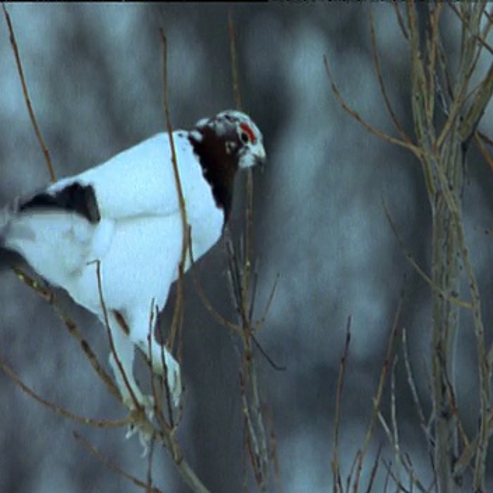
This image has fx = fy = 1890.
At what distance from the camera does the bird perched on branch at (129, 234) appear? 1966mm
